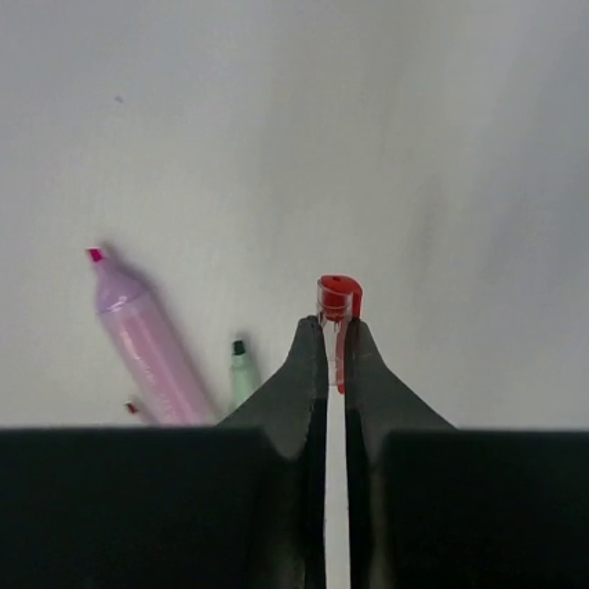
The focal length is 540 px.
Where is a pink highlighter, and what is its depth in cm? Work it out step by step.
Pixel: (140, 333)
Edges: (119, 352), (169, 325)
Size in pixels = √((169 - 119)² + (352 - 325)²) = 57 px
Real size ≈ 2.3 cm
Depth = focal length · real size / size in pixels = 540 · 2.3 / 57 = 21.8 cm
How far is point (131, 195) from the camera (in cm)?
22.4
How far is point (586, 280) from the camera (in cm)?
23.3
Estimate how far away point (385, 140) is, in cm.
21.9
